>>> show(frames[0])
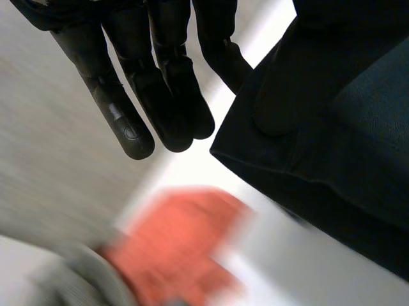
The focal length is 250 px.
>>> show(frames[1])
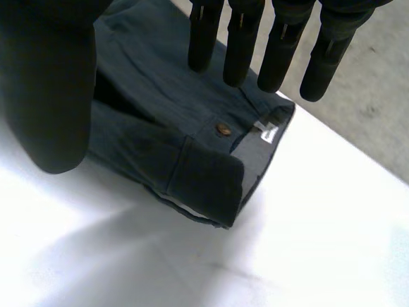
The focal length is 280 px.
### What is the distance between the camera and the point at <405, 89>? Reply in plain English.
The point at <405, 89> sits about 0.52 m away.

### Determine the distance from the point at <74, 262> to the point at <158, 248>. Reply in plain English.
My estimate is 0.05 m.

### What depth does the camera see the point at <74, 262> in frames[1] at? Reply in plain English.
That's 0.16 m.

